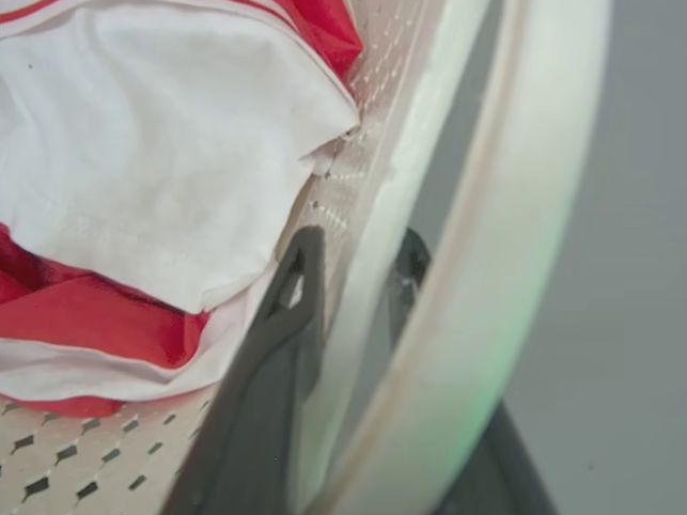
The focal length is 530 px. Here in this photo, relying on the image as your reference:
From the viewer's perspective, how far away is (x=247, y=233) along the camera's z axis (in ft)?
0.69

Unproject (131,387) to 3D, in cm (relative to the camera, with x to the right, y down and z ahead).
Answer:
(-7.9, 4.8, 20.3)

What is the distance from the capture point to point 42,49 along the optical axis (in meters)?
0.18

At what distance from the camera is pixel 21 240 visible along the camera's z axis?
0.19 meters

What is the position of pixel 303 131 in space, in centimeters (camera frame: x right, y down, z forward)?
(-1.6, -4.9, 20.3)

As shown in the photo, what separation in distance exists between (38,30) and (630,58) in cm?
39.5

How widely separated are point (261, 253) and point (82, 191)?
68mm

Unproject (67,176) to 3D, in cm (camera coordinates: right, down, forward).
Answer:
(-9.9, -2.9, 18.8)

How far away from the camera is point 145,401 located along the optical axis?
0.21 metres

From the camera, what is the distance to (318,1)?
213mm

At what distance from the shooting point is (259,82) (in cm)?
19.5

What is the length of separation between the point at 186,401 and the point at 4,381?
0.210 ft

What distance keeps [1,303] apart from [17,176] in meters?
0.05

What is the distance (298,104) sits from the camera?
0.20 metres

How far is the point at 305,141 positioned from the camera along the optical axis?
0.671 ft

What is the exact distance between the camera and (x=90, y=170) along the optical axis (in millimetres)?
187

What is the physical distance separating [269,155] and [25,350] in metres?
0.12
